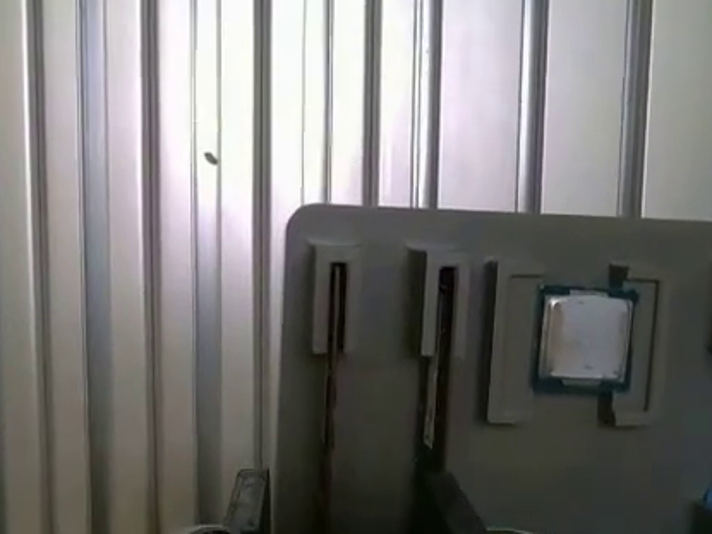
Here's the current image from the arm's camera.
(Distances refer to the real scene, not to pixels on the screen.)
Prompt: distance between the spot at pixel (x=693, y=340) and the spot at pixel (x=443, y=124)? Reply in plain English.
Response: Somewhere around 124mm.

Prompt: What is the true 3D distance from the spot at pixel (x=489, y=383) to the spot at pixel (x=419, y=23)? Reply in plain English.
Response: Close to 132mm.

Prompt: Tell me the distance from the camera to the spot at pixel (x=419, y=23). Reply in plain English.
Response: About 251mm.

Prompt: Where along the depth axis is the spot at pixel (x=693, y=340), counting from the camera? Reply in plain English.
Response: It's roughly 262mm from the lens.

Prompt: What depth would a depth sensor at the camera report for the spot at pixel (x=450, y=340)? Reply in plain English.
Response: Roughly 245mm from the viewpoint.

